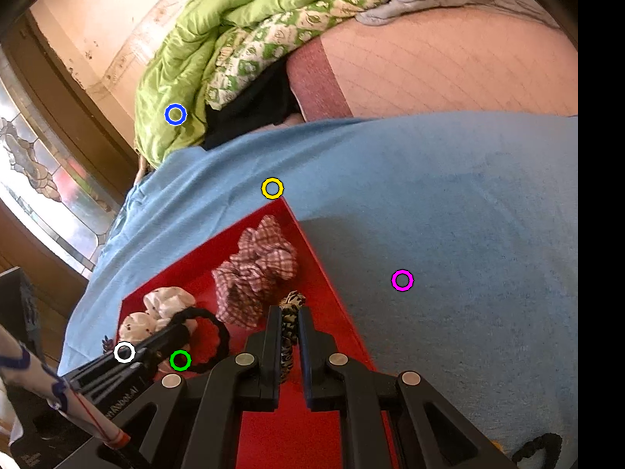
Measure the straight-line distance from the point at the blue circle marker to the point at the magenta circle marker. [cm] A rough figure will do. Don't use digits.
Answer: Fifty-five centimetres
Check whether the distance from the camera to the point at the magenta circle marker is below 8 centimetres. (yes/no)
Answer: No
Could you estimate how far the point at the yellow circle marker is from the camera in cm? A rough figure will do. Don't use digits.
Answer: Thirty-one centimetres
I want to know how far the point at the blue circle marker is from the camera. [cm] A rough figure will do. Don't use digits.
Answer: Forty-five centimetres
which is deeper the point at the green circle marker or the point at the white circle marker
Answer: The point at the green circle marker
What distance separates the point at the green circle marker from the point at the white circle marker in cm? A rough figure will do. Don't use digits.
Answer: Five centimetres
